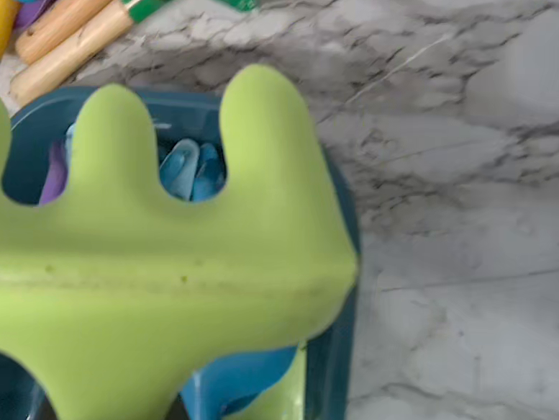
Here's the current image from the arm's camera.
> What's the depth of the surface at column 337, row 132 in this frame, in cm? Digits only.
25.0
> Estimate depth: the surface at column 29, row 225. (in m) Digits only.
0.062
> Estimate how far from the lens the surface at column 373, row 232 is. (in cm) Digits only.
24.3
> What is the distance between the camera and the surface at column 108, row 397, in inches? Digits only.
2.7
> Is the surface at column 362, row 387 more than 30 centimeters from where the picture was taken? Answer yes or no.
No
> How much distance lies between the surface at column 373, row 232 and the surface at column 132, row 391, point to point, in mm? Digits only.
184
